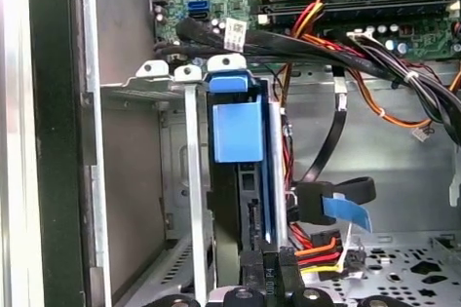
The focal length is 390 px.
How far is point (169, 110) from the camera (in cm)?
33.2
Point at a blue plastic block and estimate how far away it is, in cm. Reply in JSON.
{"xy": [238, 122], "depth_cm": 17.3}
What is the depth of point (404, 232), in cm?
31.9
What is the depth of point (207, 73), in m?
0.175
